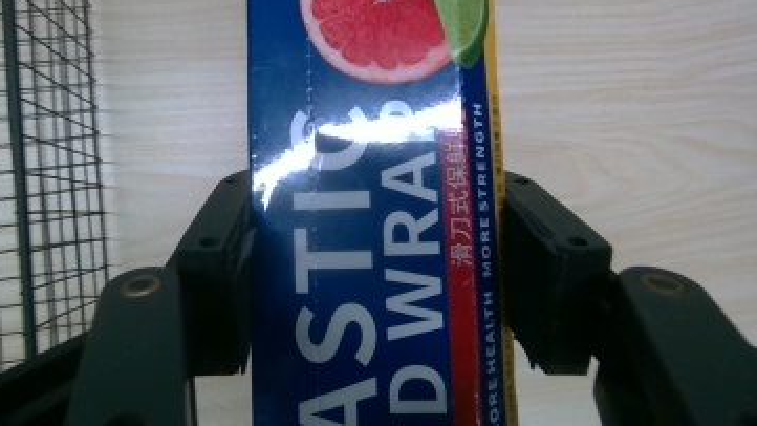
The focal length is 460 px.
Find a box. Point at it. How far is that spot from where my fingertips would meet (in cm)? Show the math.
Where the fingertips would meet: pixel (368, 204), depth ≈ 11.4 cm
Box: pixel (380, 338), depth ≈ 7.4 cm
Forward = object depth - fingertip depth = 7.4 - 11.4 = -4.0 cm
Right of the fingertips ≈ -0.1 cm
Down from the fingertips ≈ 1.9 cm
Total distance = √(forward² + right² + down²) = √((-4.0)² + (-0.1)² + 1.9²) = 4.4 cm
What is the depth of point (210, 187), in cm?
23.1
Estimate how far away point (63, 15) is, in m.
0.230
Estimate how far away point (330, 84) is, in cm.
7.8
